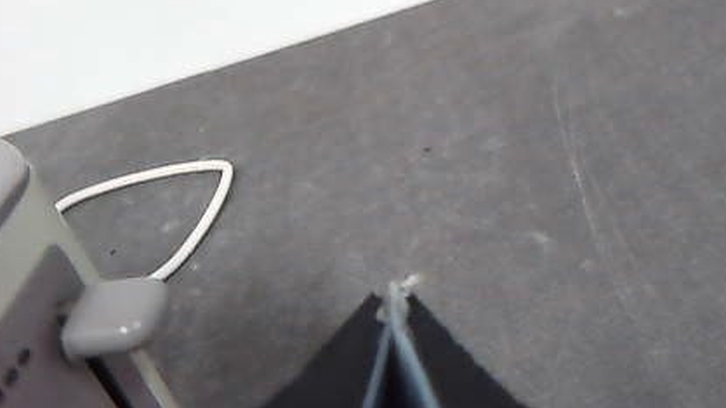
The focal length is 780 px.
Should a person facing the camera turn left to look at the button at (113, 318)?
no
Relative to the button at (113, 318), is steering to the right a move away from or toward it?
away from
